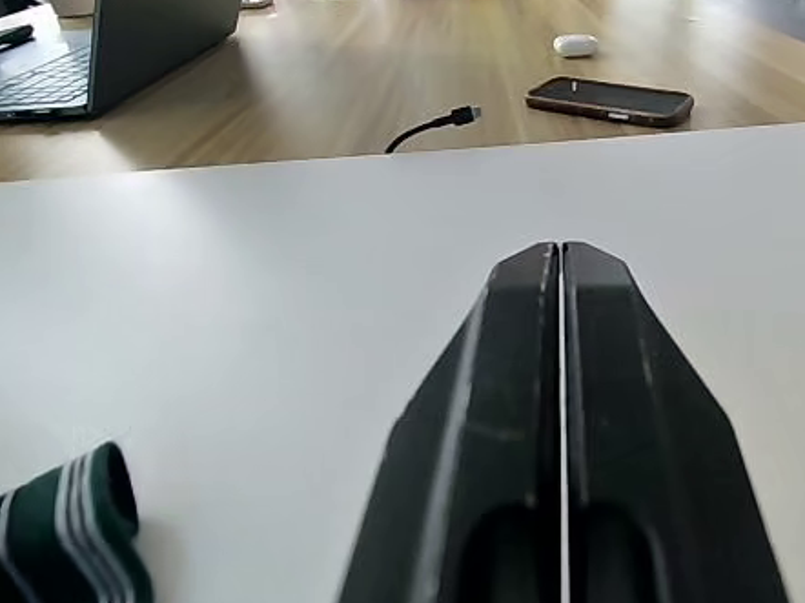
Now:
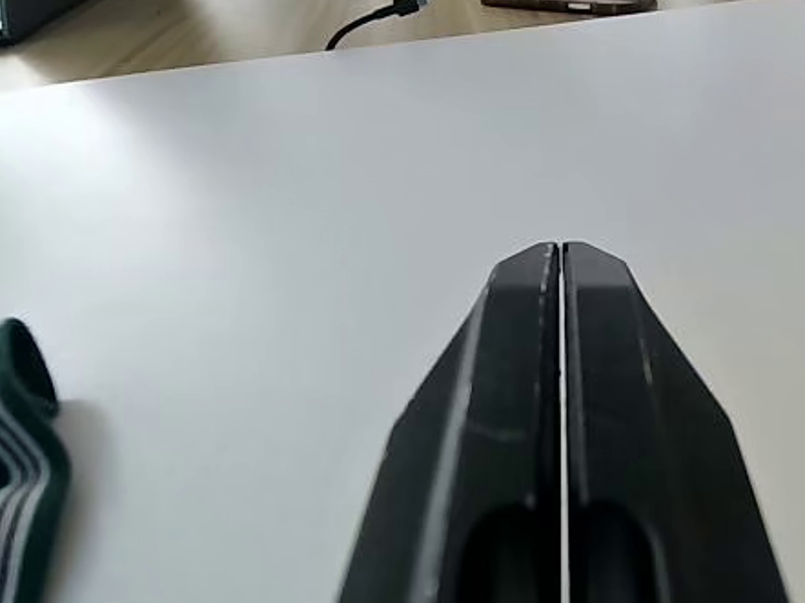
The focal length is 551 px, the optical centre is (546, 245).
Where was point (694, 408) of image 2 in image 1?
on the gripper
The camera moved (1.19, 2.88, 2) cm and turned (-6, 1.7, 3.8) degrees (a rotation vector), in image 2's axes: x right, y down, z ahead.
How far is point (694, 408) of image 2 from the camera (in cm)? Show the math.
Match in image 1: it moves with the camera, so can't triangulate
Depth by eye ≈ 6.4 cm
